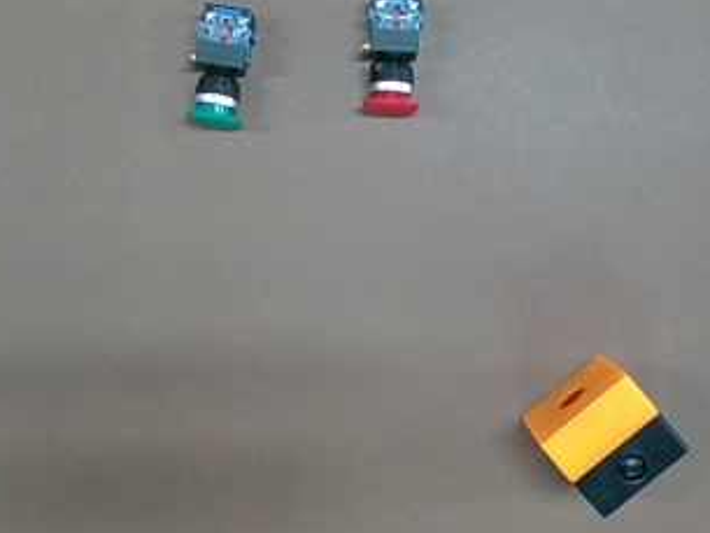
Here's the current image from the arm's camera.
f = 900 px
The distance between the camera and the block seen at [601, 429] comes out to 0.569 metres.
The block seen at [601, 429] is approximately 0.070 metres in width.
